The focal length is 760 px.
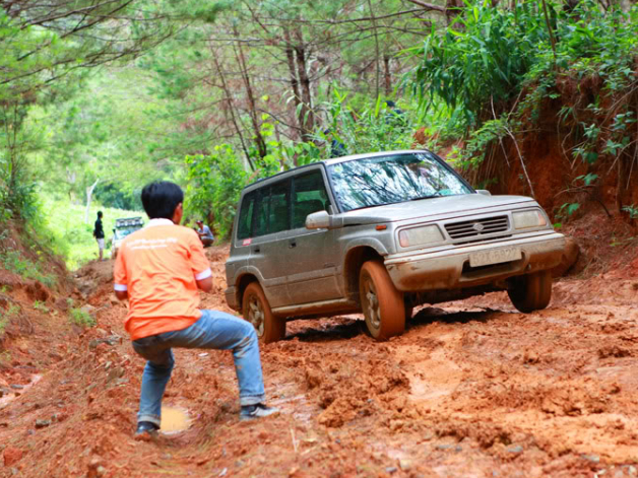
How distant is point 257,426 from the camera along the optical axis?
4765 mm

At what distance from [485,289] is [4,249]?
11.2 metres

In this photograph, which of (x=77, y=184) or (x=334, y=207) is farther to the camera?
(x=77, y=184)

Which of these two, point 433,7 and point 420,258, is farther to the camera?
point 433,7

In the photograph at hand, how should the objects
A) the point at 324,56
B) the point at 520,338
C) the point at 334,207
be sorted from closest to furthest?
the point at 520,338 < the point at 334,207 < the point at 324,56

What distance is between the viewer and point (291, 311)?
855 cm

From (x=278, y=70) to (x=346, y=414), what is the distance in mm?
20792

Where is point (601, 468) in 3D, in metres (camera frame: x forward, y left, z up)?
(3.47, -1.29, -1.04)

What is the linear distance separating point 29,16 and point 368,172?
358 inches

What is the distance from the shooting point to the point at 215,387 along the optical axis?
21.7 feet

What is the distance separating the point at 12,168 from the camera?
1675 cm

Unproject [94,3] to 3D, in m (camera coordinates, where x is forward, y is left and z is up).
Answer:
(13.01, 3.81, 4.01)

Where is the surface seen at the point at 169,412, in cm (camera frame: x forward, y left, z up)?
(603, 118, -136)

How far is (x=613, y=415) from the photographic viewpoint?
166 inches

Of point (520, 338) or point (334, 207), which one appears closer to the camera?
point (520, 338)

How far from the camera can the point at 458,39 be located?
1075 cm

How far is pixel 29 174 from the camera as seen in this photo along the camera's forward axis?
730 inches

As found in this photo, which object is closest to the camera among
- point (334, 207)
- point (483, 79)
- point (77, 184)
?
point (334, 207)

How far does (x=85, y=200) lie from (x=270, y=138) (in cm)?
4927

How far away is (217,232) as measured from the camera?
3064 cm

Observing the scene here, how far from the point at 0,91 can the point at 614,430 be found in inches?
397

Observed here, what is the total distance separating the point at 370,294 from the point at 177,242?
295cm

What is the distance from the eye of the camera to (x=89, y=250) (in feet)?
131
